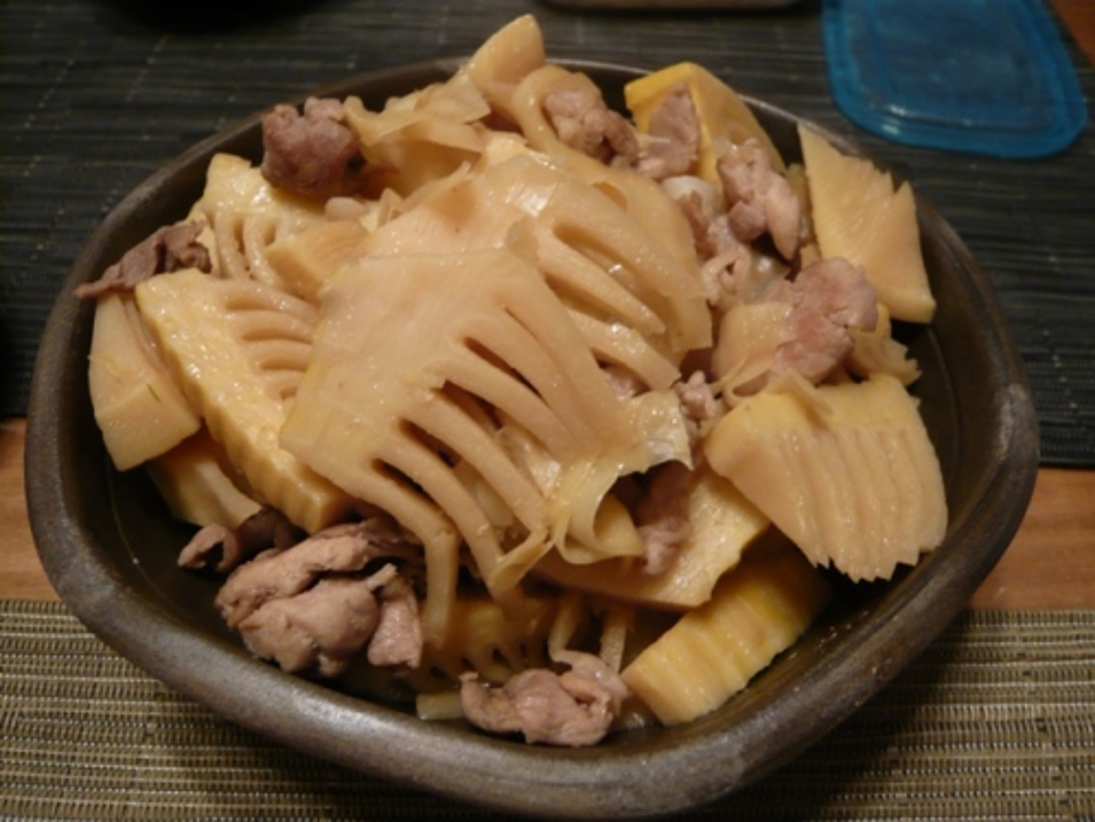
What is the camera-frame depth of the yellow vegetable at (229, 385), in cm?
26.2
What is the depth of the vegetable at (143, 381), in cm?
28.0
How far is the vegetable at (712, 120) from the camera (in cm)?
34.9
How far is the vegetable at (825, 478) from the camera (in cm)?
25.3
